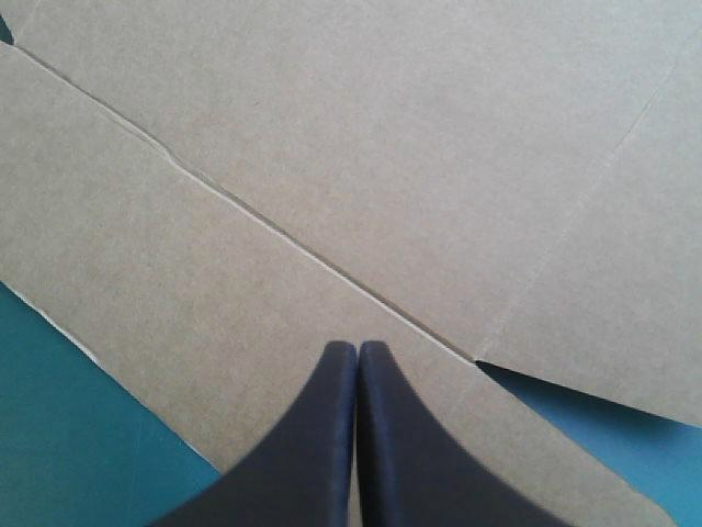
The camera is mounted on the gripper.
* **pixel (386, 396) range from camera (m):** 0.093
* **d(pixel (409, 496), pixel (386, 396)) (m):** 0.028
* **real distance pixel (117, 272) to pixel (490, 485) (m):** 0.230
* **depth reading for pixel (490, 485) (m):** 0.069
* **proximity winner pixel (117, 272) vs pixel (167, 486):** pixel (167, 486)
* **pixel (409, 496) vs pixel (376, 367) nearer:** pixel (409, 496)
